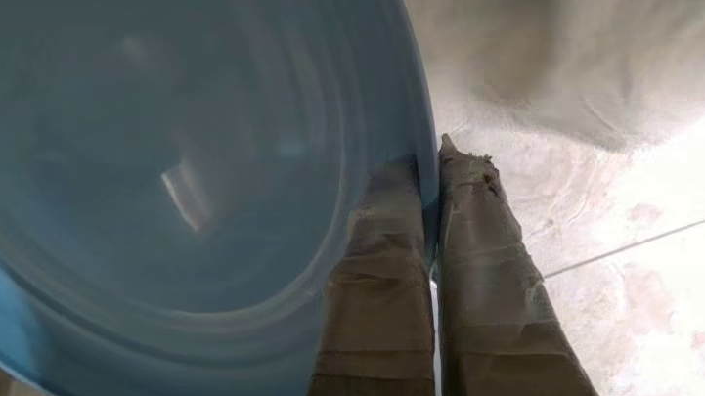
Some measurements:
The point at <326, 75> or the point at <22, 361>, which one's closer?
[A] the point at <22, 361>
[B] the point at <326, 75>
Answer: [B]
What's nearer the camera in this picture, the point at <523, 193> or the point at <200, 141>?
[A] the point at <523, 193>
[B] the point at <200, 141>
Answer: [B]
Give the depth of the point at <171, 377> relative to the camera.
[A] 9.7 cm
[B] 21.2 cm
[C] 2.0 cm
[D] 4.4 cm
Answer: [B]
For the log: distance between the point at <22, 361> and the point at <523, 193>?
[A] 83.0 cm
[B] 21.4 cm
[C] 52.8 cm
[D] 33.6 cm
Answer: [C]
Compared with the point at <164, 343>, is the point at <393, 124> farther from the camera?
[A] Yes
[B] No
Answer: [B]
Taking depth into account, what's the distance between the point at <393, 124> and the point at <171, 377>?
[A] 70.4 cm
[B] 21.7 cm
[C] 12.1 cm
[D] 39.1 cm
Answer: [C]
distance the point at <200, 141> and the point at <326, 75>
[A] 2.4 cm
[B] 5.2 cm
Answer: [B]
